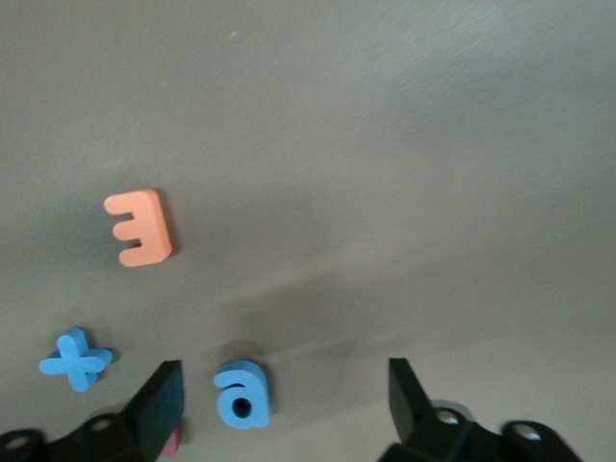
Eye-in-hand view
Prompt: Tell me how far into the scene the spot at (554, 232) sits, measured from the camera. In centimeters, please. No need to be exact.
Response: 17 centimeters, roughly.

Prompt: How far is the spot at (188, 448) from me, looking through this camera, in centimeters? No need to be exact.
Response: 19 centimeters or so.

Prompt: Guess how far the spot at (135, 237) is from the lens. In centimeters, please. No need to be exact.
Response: Its depth is about 16 centimeters.

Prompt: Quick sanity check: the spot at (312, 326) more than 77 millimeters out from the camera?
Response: Yes.

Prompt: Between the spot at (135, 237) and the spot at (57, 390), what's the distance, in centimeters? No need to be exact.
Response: Roughly 10 centimeters in a straight line.

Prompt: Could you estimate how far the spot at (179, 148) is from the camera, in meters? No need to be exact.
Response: Depth: 0.16 meters.

